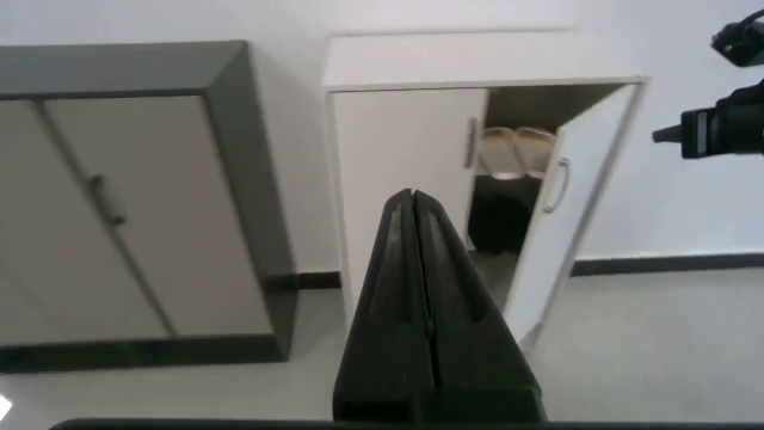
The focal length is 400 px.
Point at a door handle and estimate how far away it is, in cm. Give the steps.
Position in the image: (104, 196)
Opposite edges: (93, 177), (121, 225)
Size in the image = sqrt((121 - 93)**2 + (225 - 177)**2) = 56 px
Physical size ~ 10.0 cm
Depth = focal length * physical size / size in the image = 400 * 10.0 / 56 = 71.4 cm
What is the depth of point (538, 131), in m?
0.799
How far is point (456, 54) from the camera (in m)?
0.691
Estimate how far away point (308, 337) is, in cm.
112.9
